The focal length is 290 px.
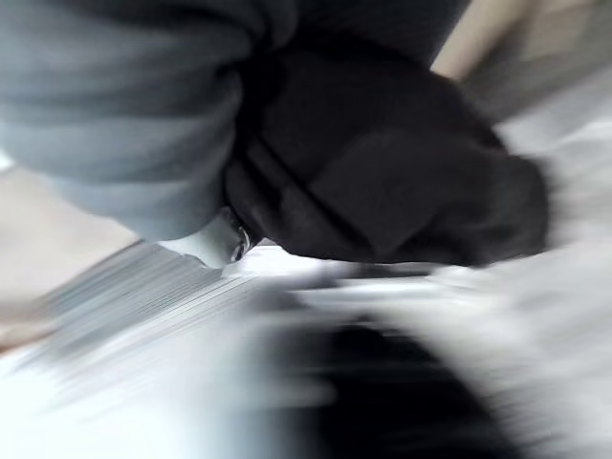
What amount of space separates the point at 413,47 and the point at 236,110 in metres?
0.066

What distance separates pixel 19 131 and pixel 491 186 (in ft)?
0.409

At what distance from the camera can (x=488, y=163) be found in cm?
8.6

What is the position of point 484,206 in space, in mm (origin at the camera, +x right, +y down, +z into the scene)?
(57, -11, 89)

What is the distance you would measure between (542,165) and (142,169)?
0.400 feet

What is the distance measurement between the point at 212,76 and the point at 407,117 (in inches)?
2.17

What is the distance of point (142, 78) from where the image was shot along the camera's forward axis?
0.199 ft

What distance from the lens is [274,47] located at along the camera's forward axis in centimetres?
8.3

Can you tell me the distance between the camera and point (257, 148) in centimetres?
9.1

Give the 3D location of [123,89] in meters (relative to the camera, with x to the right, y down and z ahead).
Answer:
(-0.037, -0.032, 0.061)

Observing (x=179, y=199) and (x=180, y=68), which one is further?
(x=179, y=199)

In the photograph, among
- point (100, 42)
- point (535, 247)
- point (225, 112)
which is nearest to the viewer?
point (100, 42)

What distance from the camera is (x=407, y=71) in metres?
0.089

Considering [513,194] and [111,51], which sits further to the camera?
[513,194]

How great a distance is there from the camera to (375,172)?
87mm

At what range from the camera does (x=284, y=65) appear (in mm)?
90

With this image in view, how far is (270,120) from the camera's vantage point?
90 mm

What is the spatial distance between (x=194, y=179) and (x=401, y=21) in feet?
0.270

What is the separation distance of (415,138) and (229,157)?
0.185ft

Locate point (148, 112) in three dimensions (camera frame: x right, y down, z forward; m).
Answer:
(-0.035, -0.030, 0.068)

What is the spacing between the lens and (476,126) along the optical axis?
9.3 centimetres

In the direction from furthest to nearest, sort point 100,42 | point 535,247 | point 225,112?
1. point 535,247
2. point 225,112
3. point 100,42

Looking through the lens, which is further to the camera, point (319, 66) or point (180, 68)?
point (319, 66)
